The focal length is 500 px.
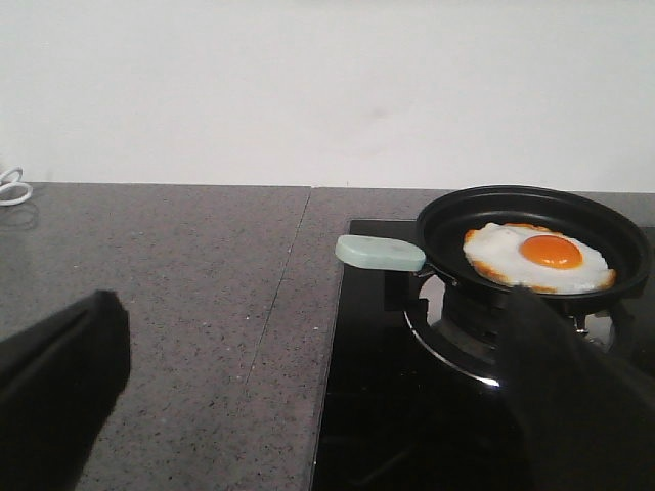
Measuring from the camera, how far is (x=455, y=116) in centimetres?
63.1

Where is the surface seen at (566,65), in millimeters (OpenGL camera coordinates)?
(276, 182, -586)

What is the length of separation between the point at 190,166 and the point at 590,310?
543 mm

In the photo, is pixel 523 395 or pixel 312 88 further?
pixel 312 88

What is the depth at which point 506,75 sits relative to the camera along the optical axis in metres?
0.599

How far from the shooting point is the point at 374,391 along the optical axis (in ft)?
1.193

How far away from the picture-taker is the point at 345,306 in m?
0.456

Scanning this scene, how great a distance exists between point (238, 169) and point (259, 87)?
0.121m

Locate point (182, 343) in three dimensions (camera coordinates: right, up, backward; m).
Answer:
(-0.122, -0.101, -0.421)

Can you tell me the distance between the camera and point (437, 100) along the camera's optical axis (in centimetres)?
62.4

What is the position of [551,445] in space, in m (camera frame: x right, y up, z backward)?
(0.036, -0.036, -0.082)

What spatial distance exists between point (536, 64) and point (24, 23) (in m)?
0.626

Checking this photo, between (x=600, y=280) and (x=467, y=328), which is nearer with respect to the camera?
(x=600, y=280)

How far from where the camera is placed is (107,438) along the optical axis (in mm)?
339

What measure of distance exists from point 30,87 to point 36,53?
0.049 m

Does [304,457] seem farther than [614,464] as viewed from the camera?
Yes

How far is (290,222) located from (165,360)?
248mm

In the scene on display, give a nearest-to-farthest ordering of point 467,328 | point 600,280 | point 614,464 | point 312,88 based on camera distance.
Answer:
1. point 614,464
2. point 600,280
3. point 467,328
4. point 312,88

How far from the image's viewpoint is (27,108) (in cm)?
68.7

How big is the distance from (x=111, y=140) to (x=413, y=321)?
0.507 m

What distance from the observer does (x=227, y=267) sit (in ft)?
1.718

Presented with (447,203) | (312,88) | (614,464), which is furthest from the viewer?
(312,88)

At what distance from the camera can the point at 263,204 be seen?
658 millimetres
